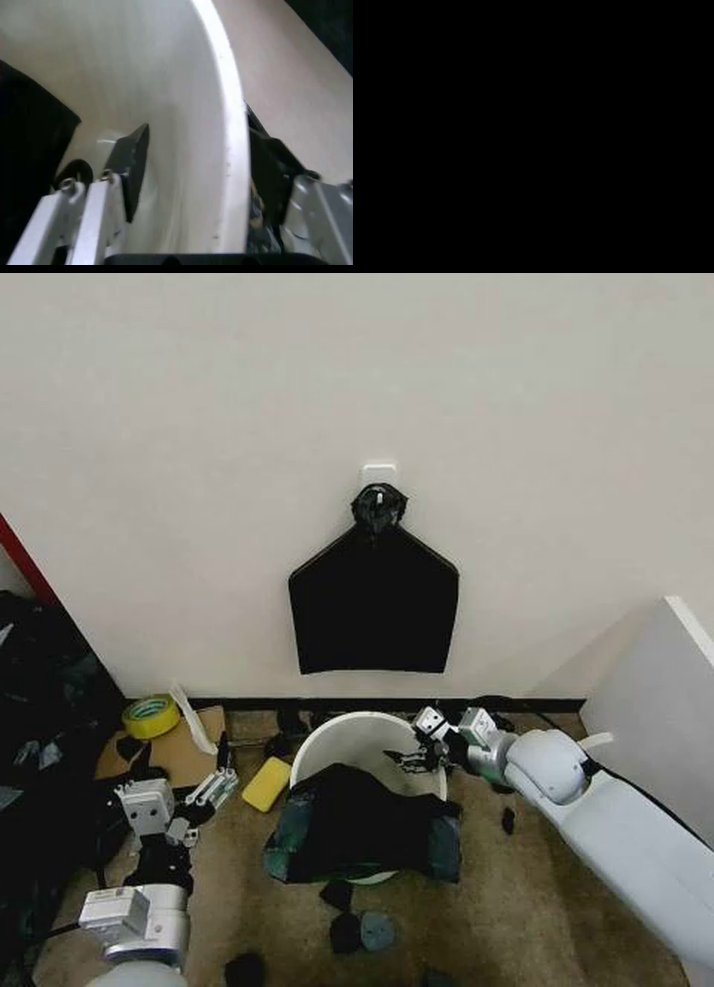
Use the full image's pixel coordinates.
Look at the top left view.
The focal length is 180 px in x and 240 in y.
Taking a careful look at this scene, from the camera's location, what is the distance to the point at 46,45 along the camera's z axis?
0.602ft

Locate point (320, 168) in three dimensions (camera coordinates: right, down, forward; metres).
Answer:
(0.213, 0.039, 0.256)

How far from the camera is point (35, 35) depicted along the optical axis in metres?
0.175

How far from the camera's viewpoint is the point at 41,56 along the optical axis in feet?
0.611

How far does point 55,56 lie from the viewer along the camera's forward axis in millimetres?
192

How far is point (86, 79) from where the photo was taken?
0.215 m

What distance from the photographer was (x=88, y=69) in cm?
20.7

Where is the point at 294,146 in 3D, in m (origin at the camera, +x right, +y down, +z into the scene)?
(0.190, 0.016, 0.278)

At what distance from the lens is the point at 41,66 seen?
19.2 cm

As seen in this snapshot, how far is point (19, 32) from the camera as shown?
0.555 ft

